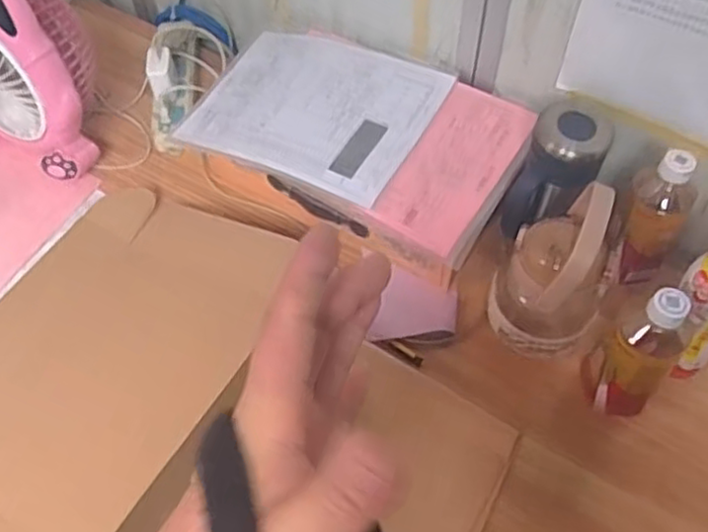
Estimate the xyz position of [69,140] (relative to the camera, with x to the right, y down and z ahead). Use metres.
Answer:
(-0.359, -0.158, 0.872)

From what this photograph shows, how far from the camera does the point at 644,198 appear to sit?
72.7cm

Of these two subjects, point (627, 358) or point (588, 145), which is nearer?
point (627, 358)

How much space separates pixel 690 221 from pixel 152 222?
0.645 meters

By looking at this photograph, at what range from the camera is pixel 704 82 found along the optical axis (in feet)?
2.217

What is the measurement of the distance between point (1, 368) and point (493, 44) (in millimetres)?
684

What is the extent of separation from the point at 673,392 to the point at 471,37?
44.8 centimetres

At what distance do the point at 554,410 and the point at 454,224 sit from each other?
0.817 ft

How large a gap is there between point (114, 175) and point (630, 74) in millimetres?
647

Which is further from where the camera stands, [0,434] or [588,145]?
[0,434]

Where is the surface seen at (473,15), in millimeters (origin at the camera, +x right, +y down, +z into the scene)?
(131, -275, 772)

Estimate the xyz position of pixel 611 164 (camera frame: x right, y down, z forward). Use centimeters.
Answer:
(29.0, -11.4, 79.6)

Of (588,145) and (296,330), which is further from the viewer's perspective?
(588,145)

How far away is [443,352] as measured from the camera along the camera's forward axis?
813 millimetres

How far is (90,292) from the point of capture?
866mm

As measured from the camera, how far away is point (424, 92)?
0.836 metres

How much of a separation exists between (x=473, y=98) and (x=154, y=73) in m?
0.418

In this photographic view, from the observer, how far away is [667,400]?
0.761 m

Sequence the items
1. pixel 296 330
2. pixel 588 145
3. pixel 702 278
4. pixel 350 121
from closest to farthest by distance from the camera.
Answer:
pixel 296 330 < pixel 702 278 < pixel 588 145 < pixel 350 121

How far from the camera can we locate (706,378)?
0.755m

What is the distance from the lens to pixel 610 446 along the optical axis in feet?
2.495

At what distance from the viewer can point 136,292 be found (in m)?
0.892

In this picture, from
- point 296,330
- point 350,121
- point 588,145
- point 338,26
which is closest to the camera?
point 296,330
